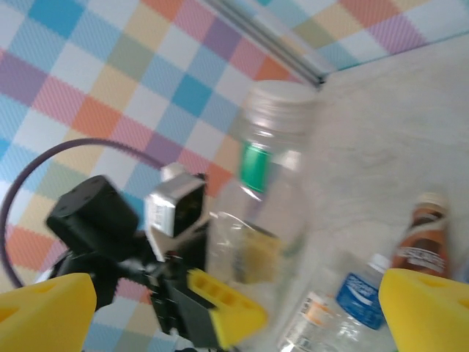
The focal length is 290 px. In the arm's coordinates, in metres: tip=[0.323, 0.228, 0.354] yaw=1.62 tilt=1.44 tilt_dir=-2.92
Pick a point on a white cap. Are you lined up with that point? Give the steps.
White cap: pixel (379, 263)
Where the gripper would land if lowered straight down: right of the picture
Error right in the picture: about -0.078 m
Error up in the picture: about 0.173 m
Picture right, in the arm's axes = (cos(yaw), sin(yaw)) = (cos(1.62), sin(1.62)) = (-0.049, 0.999)
Picture up, in the arm's axes = (-sin(yaw), cos(yaw)) = (-0.999, -0.049)
Move = error right * picture right + error up * picture up = -0.078 * (-0.049, 0.999) + 0.173 * (-0.999, -0.049) = (-0.169, -0.086) m
Goal = tip + move = (0.323, 0.228) + (-0.169, -0.086) = (0.154, 0.142) m
Length of the move = sqrt((-0.169)^2 + (-0.086)^2) = 0.190 m
Lined up (within 0.02 m)? 0.190 >= 0.02, so no
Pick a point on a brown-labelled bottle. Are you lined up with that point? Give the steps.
Brown-labelled bottle: pixel (422, 252)
Where the gripper would land if lowered straight down: right of the picture
Error right in the picture: about -0.021 m
Error up in the picture: about 0.153 m
Picture right, in the arm's axes = (cos(yaw), sin(yaw)) = (cos(1.62), sin(1.62)) = (-0.049, 0.999)
Picture up, in the arm's axes = (-sin(yaw), cos(yaw)) = (-0.999, -0.049)
Move = error right * picture right + error up * picture up = -0.021 * (-0.049, 0.999) + 0.153 * (-0.999, -0.049) = (-0.152, -0.028) m
Goal = tip + move = (0.323, 0.228) + (-0.152, -0.028) = (0.171, 0.200) m
Length of the move = sqrt((-0.152)^2 + (-0.028)^2) = 0.155 m
Lined up (within 0.02 m)? 0.155 >= 0.02, so no
